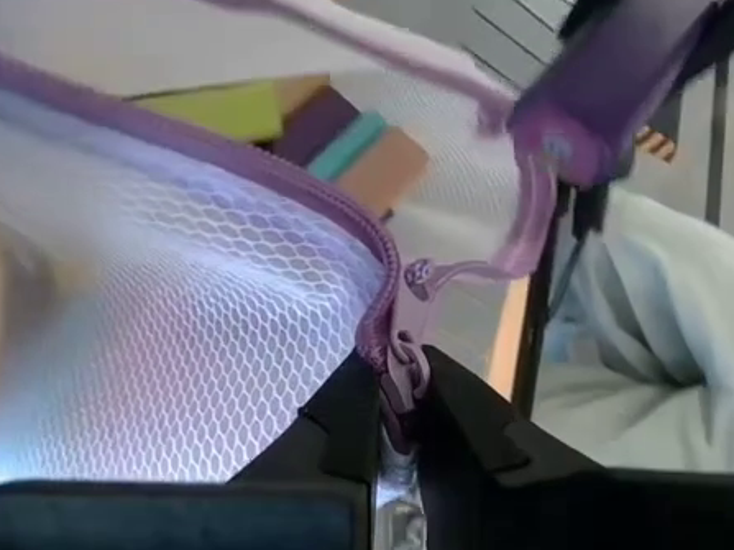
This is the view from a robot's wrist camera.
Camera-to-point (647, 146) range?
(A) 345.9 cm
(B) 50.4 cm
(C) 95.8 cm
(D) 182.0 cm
D
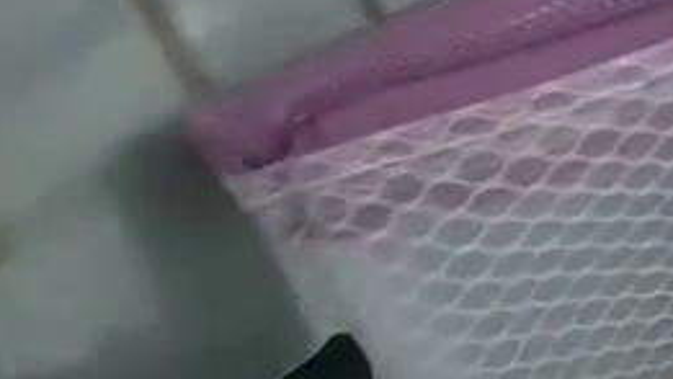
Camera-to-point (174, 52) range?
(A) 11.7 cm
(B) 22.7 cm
A
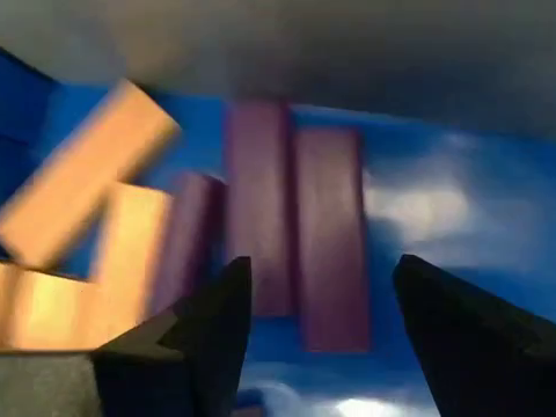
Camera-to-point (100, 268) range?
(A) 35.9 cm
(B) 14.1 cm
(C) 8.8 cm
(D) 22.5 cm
B
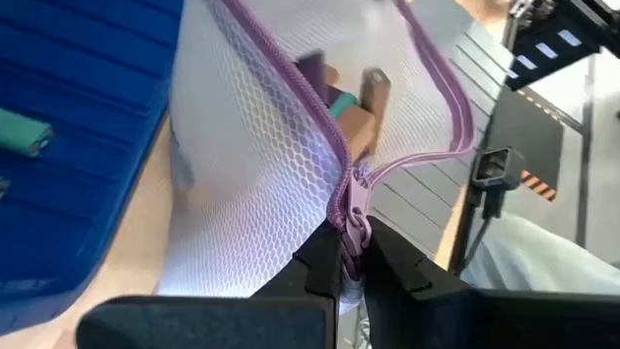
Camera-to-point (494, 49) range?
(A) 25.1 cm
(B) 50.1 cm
B
